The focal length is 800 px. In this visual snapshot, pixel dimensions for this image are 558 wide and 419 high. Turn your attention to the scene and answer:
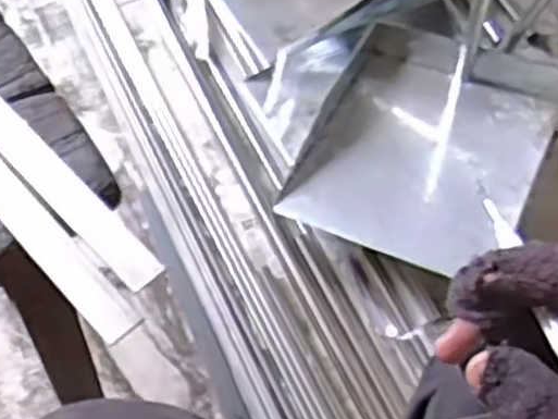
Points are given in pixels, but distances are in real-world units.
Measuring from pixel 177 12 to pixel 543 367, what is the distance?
2.761 ft

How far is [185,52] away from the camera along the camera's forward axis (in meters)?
1.043

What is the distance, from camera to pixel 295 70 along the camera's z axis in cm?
106.1

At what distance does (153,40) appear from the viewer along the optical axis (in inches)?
41.14

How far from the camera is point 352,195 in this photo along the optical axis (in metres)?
0.912

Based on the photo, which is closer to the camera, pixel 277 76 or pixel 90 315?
pixel 90 315

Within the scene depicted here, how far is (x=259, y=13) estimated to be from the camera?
1.078 m

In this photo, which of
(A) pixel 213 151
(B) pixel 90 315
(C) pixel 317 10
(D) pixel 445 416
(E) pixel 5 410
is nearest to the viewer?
(D) pixel 445 416

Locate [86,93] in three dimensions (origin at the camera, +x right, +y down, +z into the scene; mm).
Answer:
(-246, -148, 1003)

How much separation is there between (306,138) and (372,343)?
9.87 inches

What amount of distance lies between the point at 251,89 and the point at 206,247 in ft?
0.708

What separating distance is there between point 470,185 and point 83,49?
20.16 inches

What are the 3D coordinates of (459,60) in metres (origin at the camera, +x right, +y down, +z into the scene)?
(0.219, -0.184, 1.026)

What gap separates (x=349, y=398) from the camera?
850mm

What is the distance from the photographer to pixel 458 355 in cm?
38.1

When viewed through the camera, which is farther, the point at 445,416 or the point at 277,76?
the point at 277,76

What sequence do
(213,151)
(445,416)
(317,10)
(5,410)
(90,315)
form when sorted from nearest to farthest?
(445,416) → (90,315) → (5,410) → (213,151) → (317,10)

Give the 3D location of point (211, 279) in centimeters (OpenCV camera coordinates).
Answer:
(-7.8, 7.8, 90.2)

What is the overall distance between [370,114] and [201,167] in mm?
241

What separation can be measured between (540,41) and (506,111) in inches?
7.13

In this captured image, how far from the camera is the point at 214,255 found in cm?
91.7

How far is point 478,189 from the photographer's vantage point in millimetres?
925
